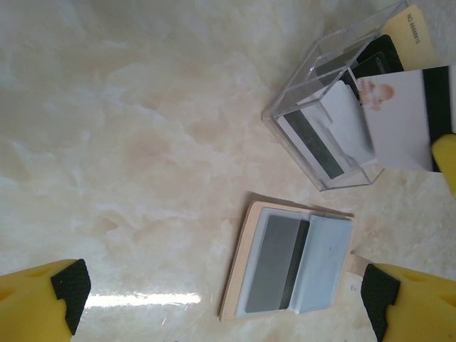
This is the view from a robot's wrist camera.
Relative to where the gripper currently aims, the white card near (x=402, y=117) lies 0.124 meters to the right and 0.022 meters up.
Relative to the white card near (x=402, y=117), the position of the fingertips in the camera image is lower.
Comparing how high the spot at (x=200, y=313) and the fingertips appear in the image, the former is lower.
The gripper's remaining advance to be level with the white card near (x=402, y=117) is 0.123 meters.
